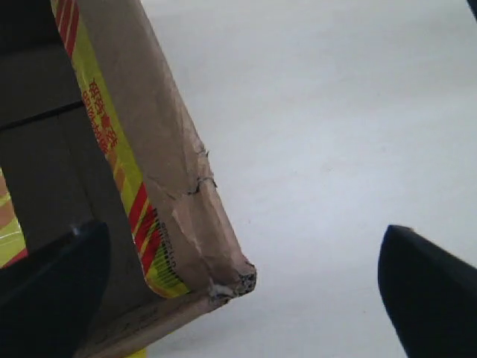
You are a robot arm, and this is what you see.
(1) vertical offset of the cardboard box at (171, 150) from the tool axis in the end effector's frame? In cm, please. Digits only. Use signs: + is down.
Solution: -1.1
(2) What distance separates the cardboard box at (171, 150) from the camera? In cm, please. Digits only.
Solution: 19.8
(3) Which way is the cardboard box at (171, 150) from the fingertips, left or right, and how far? In cm, please. Digits only. Count left as positive.
Solution: +3.6
